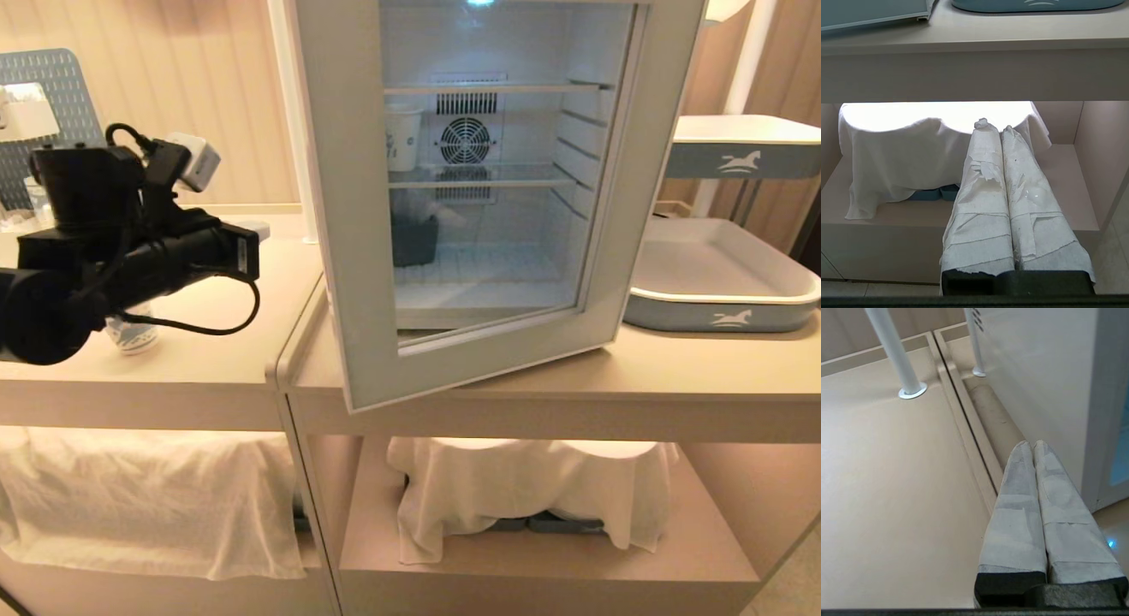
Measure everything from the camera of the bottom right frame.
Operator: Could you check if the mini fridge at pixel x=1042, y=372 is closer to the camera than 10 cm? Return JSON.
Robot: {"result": false}
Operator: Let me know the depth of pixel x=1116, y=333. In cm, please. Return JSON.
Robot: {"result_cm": 14.5}
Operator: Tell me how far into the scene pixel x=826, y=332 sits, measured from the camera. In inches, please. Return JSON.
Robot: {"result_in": 26.2}
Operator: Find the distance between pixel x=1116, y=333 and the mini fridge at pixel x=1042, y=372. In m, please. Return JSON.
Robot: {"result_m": 0.093}
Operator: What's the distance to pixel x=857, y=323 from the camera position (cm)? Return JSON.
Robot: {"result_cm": 66.7}
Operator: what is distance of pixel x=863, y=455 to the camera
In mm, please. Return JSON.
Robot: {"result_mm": 507}
